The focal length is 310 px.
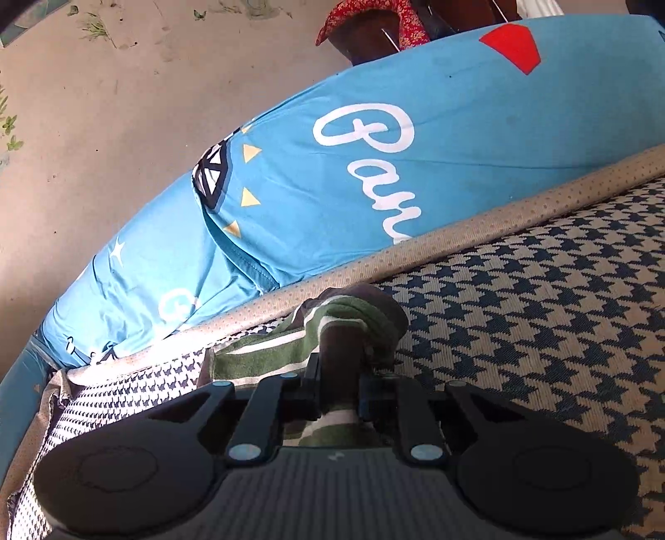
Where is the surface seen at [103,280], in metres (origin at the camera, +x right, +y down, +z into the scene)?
(-0.353, -0.011, 0.376)

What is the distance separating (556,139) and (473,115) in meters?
0.081

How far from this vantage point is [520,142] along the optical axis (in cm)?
20.8

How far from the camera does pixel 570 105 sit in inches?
7.07

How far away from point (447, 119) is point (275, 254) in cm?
20.0

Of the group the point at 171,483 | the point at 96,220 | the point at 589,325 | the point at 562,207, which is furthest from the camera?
the point at 96,220

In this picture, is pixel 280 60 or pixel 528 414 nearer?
pixel 528 414

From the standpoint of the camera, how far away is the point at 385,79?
0.714ft

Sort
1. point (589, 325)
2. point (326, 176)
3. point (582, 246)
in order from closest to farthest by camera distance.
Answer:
point (589, 325), point (582, 246), point (326, 176)

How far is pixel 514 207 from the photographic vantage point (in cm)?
21.9

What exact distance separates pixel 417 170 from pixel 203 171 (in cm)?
21.1

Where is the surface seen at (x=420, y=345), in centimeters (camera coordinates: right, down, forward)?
(5.3, 3.6, 18.5)

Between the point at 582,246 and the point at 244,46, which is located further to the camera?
the point at 244,46

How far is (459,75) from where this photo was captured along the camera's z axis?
0.200 metres

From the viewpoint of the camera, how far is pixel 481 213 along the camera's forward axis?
0.779 ft

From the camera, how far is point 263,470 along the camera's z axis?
0.168ft

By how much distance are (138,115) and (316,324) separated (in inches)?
39.94

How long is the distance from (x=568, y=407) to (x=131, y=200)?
1.038m

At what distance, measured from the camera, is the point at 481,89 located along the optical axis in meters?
0.200

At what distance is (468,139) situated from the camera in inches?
8.64

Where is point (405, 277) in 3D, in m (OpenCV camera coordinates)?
(0.055, -0.008, 0.241)

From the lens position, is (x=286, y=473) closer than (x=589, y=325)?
Yes

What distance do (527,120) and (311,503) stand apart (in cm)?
29.2
